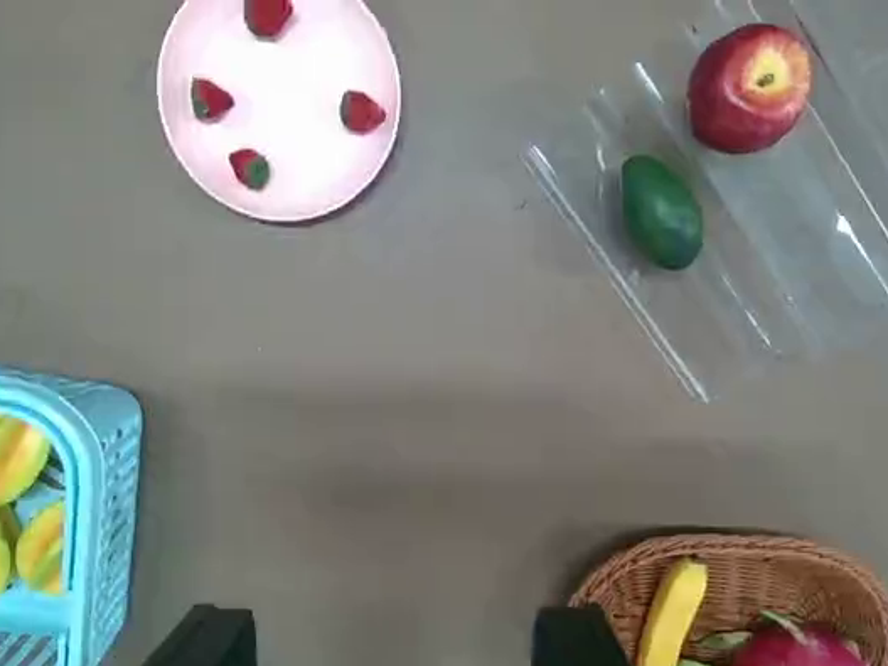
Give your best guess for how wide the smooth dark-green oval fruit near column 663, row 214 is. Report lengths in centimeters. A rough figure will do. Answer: 6 centimeters
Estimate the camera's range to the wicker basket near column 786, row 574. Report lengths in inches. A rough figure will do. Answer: 26 inches
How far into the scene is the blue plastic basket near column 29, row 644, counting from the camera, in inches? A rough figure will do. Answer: 24 inches
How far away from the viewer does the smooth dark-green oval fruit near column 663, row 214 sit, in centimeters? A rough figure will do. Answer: 51 centimeters
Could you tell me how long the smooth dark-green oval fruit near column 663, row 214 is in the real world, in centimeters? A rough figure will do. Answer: 8 centimeters
